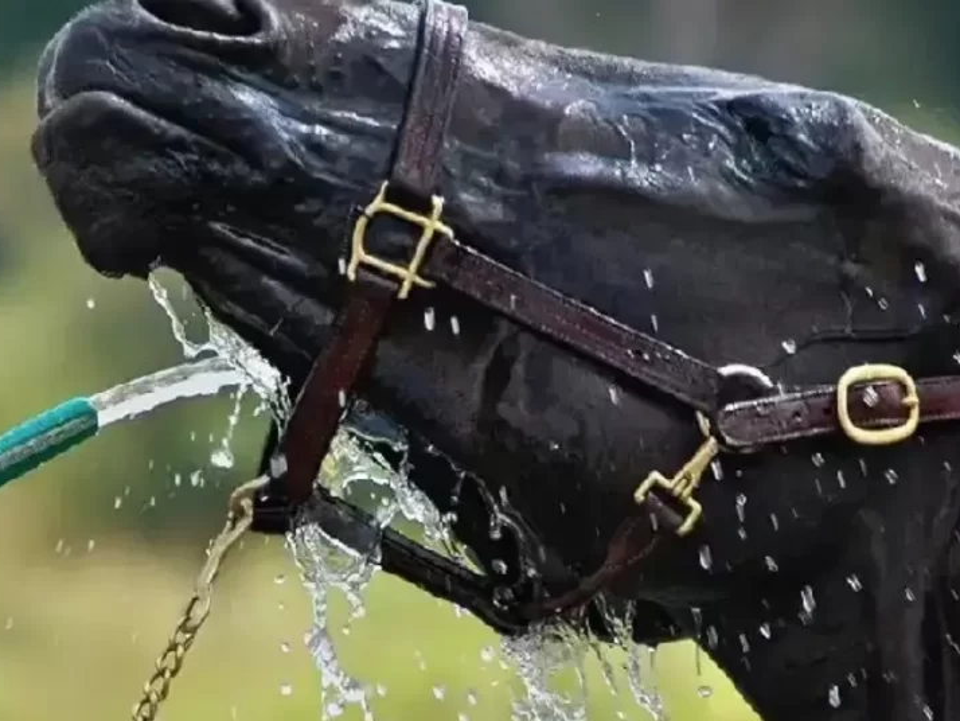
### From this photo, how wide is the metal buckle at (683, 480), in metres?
0.031 m

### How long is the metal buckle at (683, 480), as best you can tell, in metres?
0.062 m

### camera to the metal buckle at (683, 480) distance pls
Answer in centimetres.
138.7 cm

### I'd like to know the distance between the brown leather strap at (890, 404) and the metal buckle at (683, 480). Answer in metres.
0.114 m

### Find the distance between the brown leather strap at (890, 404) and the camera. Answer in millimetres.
1376 mm

